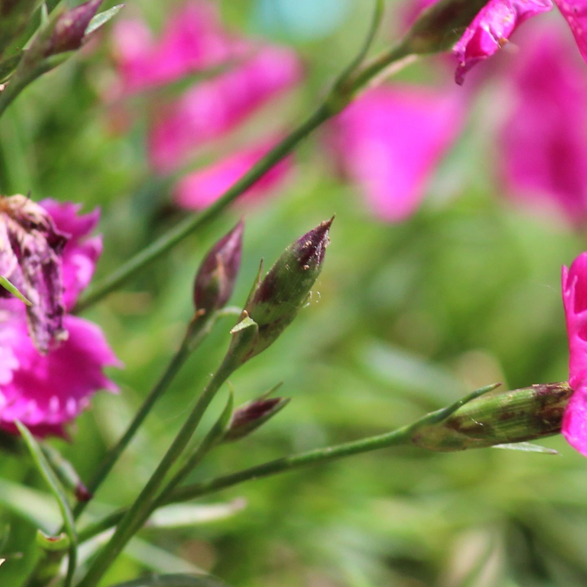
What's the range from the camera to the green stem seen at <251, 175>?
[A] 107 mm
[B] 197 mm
[B] 197 mm
